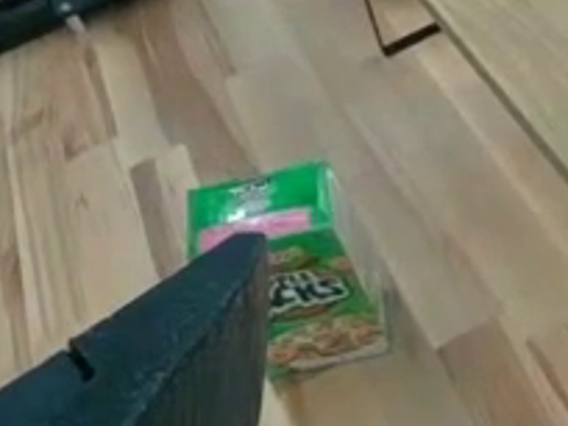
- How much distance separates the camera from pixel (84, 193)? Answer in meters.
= 0.669
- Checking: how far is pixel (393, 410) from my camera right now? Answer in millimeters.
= 481
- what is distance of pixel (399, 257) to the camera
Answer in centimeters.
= 54.0
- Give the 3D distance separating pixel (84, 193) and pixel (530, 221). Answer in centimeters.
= 32.3
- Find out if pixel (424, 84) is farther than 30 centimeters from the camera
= Yes
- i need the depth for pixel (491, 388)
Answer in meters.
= 0.469
